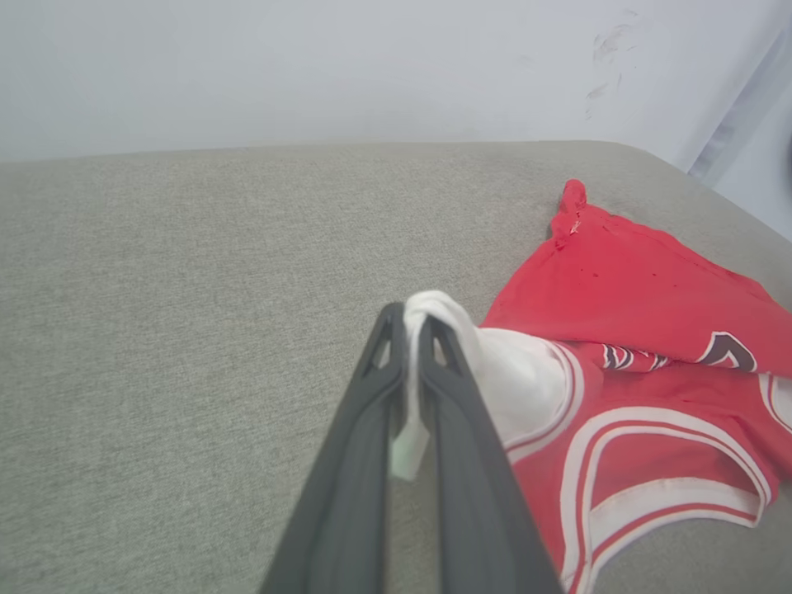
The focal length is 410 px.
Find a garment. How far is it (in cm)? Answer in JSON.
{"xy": [669, 394], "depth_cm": 26.8}
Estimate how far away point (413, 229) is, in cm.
34.3
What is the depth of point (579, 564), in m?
0.192
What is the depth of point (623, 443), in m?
0.237
